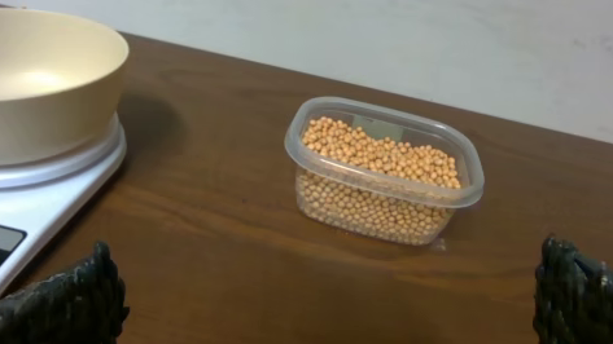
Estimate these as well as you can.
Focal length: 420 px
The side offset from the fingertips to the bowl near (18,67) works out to 26.4 cm left.
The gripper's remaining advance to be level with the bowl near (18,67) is 28.0 cm.
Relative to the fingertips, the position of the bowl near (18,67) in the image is higher.
